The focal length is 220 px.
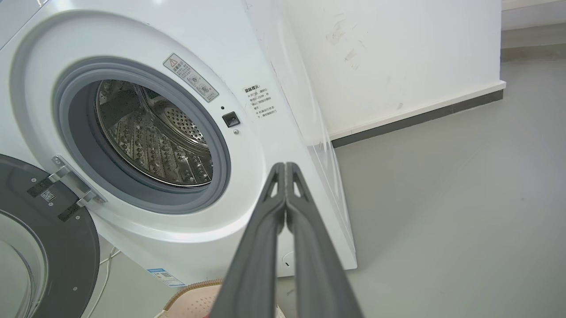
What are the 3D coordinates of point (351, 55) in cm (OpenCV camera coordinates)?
(26.0, -36.8, 80.0)

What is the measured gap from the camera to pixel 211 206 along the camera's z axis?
47.9 centimetres

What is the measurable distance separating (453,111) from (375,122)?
0.296 meters

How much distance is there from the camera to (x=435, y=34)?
0.722 meters

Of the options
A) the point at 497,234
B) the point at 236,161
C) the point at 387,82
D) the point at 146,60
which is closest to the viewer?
the point at 146,60

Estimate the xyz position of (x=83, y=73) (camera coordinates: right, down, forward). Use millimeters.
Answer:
(-308, -128, 331)

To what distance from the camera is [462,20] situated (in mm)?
690

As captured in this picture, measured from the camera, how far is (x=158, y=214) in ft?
1.707

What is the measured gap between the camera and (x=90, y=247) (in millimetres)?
474

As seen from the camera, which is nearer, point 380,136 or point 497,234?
point 497,234

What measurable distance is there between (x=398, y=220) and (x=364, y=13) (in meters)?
0.671

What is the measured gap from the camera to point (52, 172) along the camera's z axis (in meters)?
0.456

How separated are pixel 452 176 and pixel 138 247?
0.924 meters

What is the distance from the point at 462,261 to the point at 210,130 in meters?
0.598

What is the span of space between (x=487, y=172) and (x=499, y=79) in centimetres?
42.0

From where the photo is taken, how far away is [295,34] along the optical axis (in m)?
0.785

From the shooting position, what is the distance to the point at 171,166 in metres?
0.751

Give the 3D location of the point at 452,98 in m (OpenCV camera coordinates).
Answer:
(0.657, -0.220, 0.822)

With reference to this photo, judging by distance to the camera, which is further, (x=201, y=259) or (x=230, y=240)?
(x=201, y=259)

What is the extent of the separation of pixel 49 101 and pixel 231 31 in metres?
0.373

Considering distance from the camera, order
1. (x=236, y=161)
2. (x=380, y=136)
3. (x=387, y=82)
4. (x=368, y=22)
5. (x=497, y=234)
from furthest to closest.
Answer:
(x=380, y=136) > (x=387, y=82) > (x=368, y=22) > (x=497, y=234) > (x=236, y=161)

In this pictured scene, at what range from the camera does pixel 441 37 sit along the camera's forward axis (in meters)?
0.725
